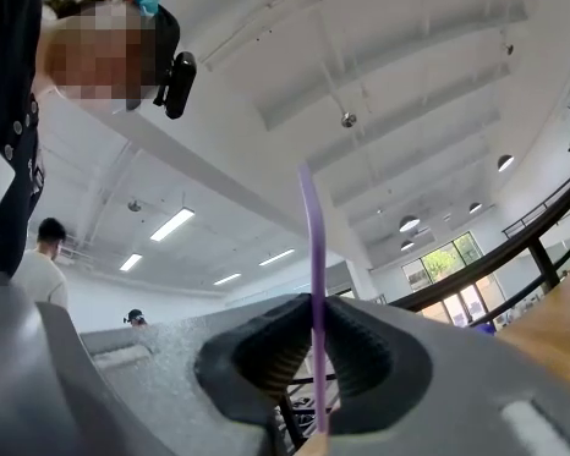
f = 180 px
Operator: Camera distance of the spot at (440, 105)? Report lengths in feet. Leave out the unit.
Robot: 7.9
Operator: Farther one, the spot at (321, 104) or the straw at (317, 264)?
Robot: spot at (321, 104)
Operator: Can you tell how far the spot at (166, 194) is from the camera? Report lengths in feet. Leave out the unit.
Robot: 11.6
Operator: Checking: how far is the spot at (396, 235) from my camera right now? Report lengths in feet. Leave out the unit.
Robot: 20.9
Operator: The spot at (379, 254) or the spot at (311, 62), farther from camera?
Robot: spot at (379, 254)
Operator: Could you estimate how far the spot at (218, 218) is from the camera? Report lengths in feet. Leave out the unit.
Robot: 14.8
